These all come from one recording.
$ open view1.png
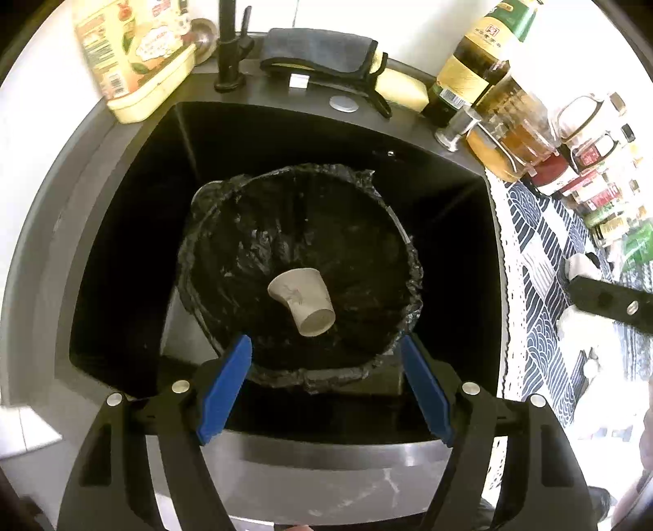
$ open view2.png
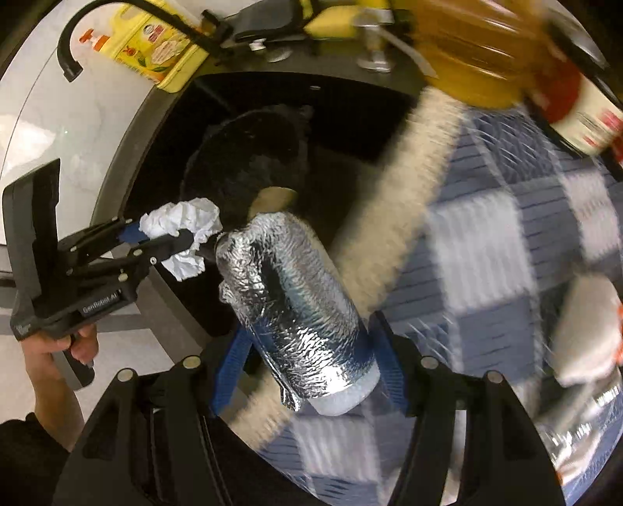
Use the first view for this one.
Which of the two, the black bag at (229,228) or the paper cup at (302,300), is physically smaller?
paper cup
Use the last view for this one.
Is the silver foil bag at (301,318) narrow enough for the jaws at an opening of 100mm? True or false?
True.
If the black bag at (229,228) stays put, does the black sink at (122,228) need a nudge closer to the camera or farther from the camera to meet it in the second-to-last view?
farther
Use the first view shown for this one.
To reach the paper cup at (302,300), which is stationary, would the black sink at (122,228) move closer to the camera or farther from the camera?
farther
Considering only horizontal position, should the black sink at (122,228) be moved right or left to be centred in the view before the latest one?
right
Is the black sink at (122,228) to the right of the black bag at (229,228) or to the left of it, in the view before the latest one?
left
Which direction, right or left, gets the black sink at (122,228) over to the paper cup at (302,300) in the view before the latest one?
right
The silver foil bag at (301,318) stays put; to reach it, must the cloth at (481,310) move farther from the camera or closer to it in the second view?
closer
